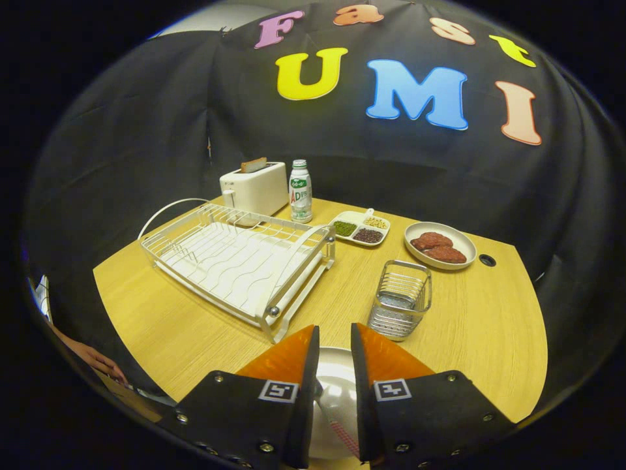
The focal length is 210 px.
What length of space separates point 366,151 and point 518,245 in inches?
28.30

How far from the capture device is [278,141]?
2.516ft

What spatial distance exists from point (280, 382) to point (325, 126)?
79.0 centimetres

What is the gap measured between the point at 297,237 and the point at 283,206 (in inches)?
8.96

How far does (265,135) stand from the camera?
2.539ft

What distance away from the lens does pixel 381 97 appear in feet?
1.754

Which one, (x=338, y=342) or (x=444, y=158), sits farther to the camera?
(x=444, y=158)

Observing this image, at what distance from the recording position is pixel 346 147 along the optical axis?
0.680 meters

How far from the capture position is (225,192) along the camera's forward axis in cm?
51.8

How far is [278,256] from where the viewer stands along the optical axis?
45.4 centimetres

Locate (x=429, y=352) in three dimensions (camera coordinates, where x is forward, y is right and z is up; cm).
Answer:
(23.3, 16.6, -19.9)

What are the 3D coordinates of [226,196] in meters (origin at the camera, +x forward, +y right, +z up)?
(0.522, -0.228, 0.117)

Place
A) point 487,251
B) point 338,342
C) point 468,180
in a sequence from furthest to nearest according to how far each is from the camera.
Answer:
point 468,180
point 487,251
point 338,342

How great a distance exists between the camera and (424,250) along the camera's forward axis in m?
0.465

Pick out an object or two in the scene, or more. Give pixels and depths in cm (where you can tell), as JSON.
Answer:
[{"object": "bottle", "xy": [301, 190], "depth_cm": 55.2}, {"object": "toaster", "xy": [253, 188], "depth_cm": 53.6}, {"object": "pale plate", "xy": [336, 392], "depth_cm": 19.2}, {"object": "wire basket", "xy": [402, 306]}, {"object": "white dish rack", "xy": [240, 262], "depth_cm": 43.8}, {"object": "wooden table", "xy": [190, 327], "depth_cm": 28.7}]

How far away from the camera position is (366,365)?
83mm

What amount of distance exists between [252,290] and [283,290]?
0.414ft

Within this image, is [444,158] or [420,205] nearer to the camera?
[444,158]
